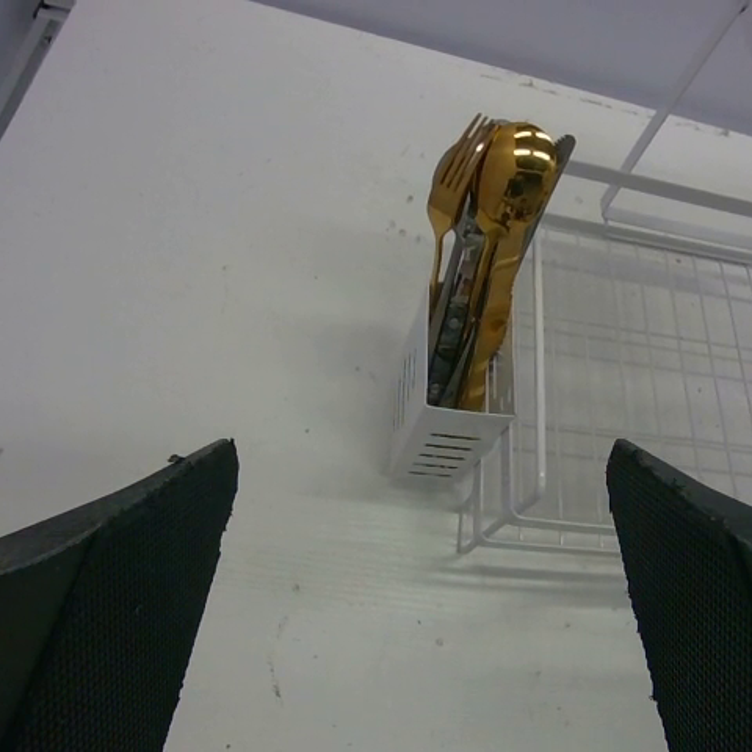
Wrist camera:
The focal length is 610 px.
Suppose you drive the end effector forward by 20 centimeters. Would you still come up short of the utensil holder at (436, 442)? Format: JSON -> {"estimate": false}
